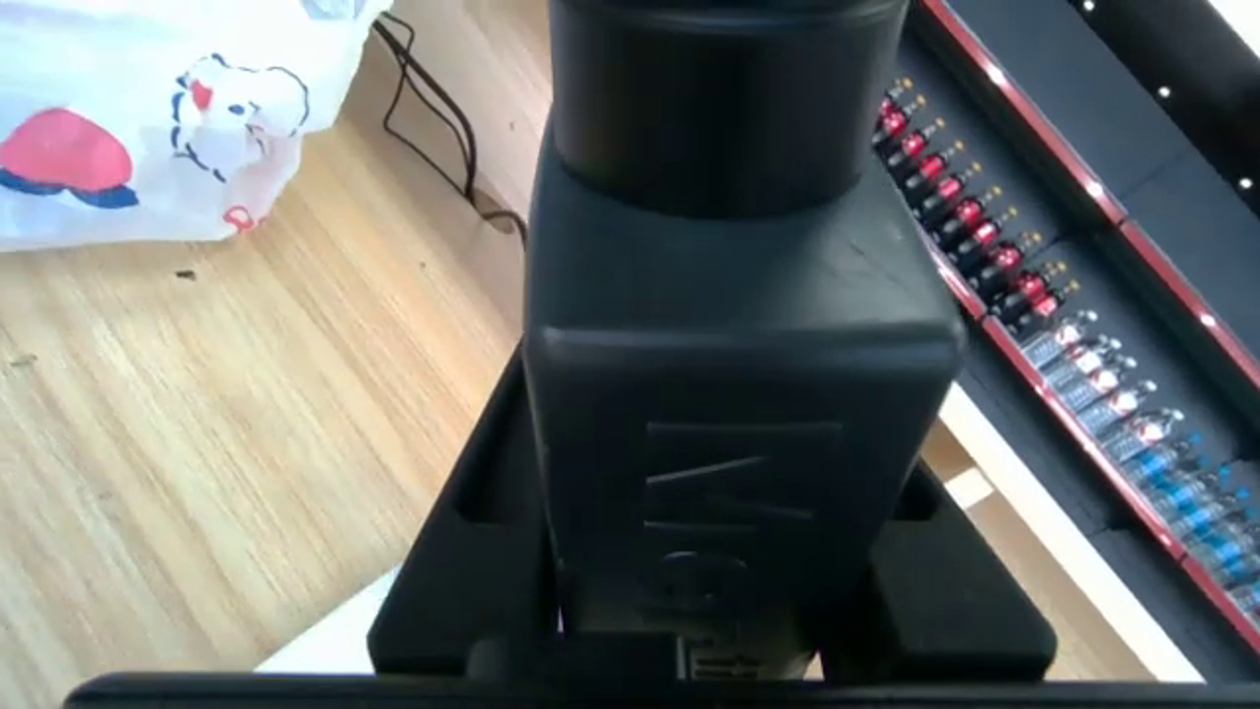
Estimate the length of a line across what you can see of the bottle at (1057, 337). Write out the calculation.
Real span ≈ 21.7 cm
Edge pixels: (1027, 359), (1095, 312)
Apparent span = sqrt((1095 - 1027)^2 + (359 - 312)^2) = 83 px
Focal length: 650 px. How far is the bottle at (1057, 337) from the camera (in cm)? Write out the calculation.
Distance = focal length * real span / apparent span = 650 * 21.7 / 83 = 169.9 cm
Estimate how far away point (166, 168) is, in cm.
19.8
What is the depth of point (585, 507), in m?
0.065
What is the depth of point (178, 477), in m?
0.180
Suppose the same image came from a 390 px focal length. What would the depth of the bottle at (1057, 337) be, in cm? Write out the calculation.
Distance = focal length * real span / apparent span = 390 * 21.7 / 83 = 102.0 cm
